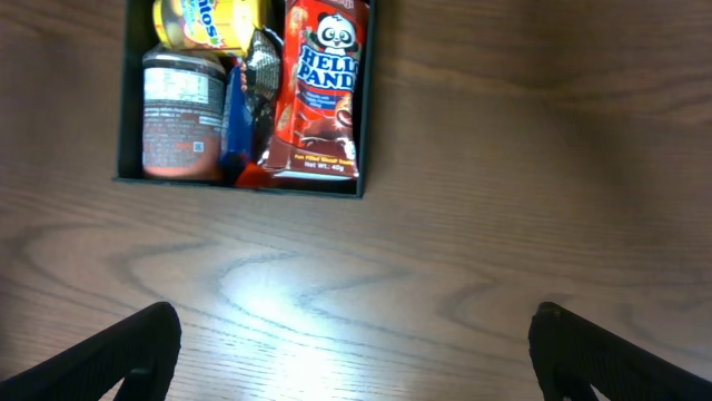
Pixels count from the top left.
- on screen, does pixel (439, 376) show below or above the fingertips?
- below
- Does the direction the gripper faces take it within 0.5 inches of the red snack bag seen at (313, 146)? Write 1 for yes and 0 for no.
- 0
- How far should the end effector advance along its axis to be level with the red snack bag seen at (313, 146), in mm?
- about 186 millimeters
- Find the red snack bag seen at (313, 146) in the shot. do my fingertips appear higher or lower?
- lower
